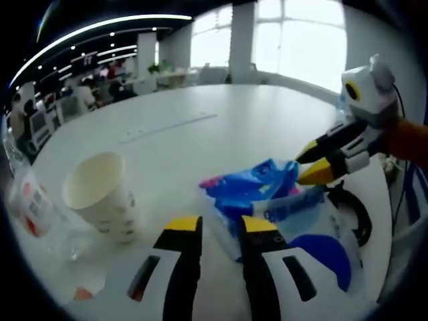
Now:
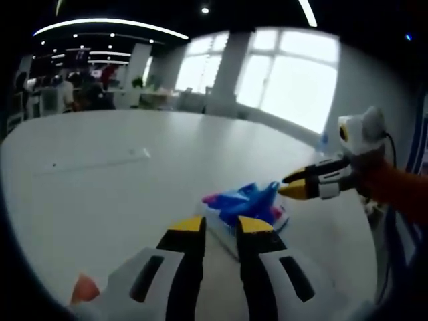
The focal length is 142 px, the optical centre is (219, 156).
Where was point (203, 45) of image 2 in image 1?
[208, 21]
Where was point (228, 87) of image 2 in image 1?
[244, 57]
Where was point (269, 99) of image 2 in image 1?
[285, 63]
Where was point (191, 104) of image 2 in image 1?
[212, 78]
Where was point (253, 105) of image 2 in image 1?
[272, 71]
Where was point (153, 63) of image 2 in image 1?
[161, 48]
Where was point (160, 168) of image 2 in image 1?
[229, 119]
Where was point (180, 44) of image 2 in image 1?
[184, 24]
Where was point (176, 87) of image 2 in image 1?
[192, 65]
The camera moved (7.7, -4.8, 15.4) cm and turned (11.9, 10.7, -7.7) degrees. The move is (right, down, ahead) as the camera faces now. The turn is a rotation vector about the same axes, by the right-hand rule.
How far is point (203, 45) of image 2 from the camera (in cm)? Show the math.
In image 1: (208, 21)
Lens distortion: too large to triangulate
Estimated depth: about 298.2 cm
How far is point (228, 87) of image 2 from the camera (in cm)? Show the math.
In image 1: (244, 57)
Lens distortion: too large to triangulate
Estimated depth: about 264.5 cm
